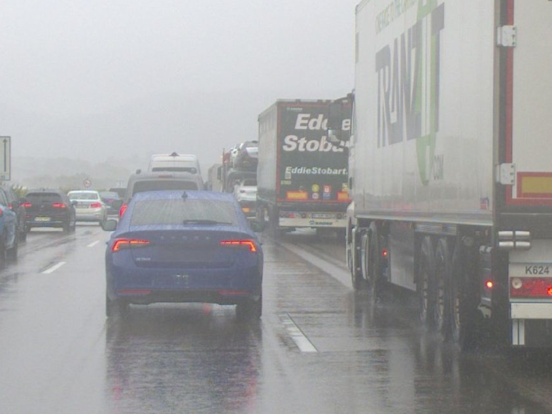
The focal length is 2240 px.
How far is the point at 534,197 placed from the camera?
16966 millimetres

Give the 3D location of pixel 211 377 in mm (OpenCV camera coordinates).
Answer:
(-692, 1821, 24084)

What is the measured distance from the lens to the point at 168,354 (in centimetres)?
2409

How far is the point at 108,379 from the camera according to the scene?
2395 centimetres

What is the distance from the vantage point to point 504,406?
55.7 feet

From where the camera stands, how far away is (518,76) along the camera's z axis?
55.8ft

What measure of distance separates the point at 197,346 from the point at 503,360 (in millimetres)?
7470

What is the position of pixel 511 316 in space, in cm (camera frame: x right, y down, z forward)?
(203, 94, 1941)

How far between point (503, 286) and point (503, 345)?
442 mm

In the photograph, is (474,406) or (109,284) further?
(109,284)

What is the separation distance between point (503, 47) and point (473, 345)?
2.25 meters

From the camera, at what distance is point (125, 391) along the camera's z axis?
2404cm

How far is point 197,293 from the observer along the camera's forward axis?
24.1 metres

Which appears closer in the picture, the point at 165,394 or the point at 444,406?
the point at 444,406

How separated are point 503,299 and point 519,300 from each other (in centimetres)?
17

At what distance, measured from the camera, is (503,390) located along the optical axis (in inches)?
672

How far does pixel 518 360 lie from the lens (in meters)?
17.0

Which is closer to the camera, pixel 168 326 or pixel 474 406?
pixel 474 406

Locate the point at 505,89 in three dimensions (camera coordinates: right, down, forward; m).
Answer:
(1.74, -0.88, 17.04)

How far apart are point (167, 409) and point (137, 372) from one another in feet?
1.67

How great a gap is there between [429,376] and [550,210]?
155 cm
